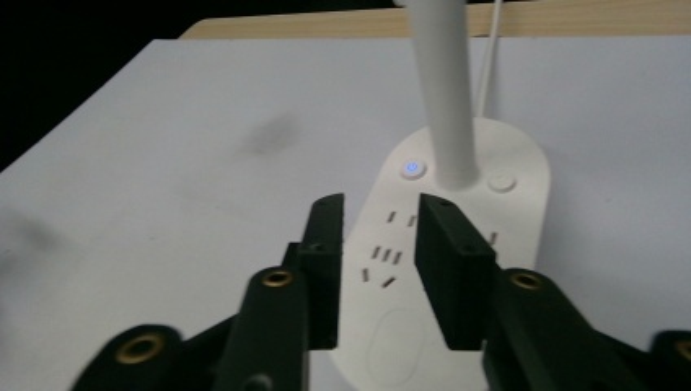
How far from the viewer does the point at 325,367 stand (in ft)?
0.647

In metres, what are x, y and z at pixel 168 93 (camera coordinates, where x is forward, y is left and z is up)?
(0.472, 0.236, 0.136)

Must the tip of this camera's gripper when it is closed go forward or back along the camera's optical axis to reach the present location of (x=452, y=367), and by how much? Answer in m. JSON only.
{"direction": "forward", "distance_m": 0.037}

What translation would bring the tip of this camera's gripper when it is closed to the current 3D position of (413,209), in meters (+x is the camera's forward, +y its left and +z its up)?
(0.092, -0.030, -0.002)

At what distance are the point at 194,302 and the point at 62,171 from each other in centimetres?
32.7

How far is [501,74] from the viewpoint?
28.9 centimetres

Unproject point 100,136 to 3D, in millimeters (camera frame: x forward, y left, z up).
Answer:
(467, 325, 79)

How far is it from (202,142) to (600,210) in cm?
34.9

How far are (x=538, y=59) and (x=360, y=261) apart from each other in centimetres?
22.6

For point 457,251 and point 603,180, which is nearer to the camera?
point 457,251

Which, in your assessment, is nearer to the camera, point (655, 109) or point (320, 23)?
point (655, 109)

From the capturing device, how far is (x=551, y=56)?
0.922ft

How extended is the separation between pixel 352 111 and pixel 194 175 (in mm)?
165

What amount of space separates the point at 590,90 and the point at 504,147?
100 mm

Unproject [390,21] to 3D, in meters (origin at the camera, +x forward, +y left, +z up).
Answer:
(0.399, -0.051, 0.196)

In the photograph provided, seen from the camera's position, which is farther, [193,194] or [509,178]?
[193,194]

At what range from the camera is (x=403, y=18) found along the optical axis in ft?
1.293

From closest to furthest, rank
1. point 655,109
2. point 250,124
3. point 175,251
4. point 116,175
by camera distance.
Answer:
point 655,109 < point 175,251 < point 250,124 < point 116,175

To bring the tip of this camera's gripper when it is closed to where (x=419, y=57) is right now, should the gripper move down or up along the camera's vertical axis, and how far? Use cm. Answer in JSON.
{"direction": "up", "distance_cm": 6.3}

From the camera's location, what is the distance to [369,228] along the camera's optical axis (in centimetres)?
20.6

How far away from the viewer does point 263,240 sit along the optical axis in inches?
10.50

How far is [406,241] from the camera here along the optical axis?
193 mm

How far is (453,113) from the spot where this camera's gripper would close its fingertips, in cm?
7.7

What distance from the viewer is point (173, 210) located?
32.3 centimetres

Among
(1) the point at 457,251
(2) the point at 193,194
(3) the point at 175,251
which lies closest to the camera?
(1) the point at 457,251

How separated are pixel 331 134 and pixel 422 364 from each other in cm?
20.7

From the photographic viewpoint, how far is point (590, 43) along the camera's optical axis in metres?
0.275
